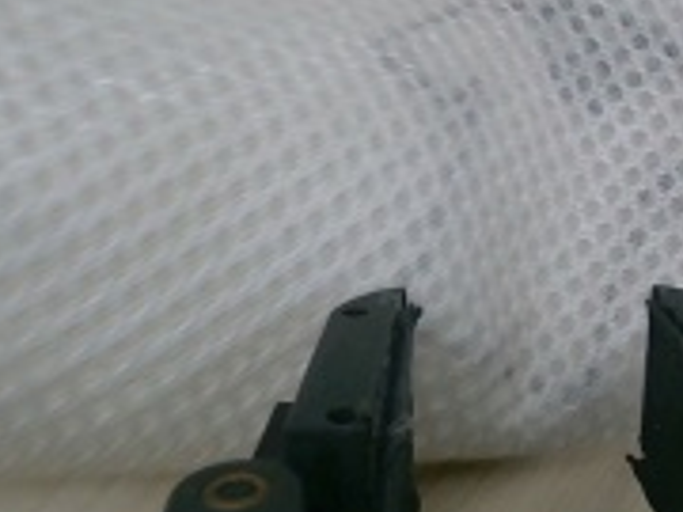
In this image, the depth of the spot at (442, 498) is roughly 0.124 m.
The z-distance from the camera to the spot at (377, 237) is 0.102 m.
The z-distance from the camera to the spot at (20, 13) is 0.125 m.
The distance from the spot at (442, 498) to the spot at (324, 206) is 0.051 m.
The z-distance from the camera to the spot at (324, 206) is 0.103 m.
